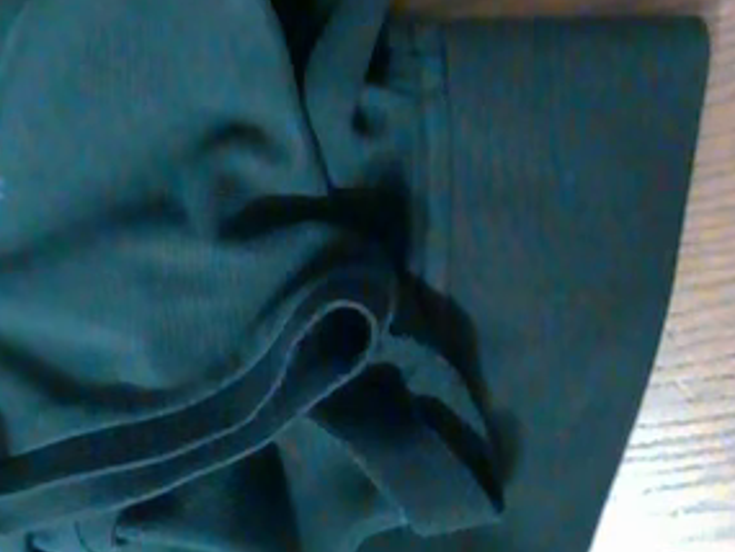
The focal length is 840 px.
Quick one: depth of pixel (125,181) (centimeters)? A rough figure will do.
23
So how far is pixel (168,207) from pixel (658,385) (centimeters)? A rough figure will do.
14
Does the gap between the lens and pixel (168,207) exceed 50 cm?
No.
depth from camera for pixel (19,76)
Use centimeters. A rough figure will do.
22
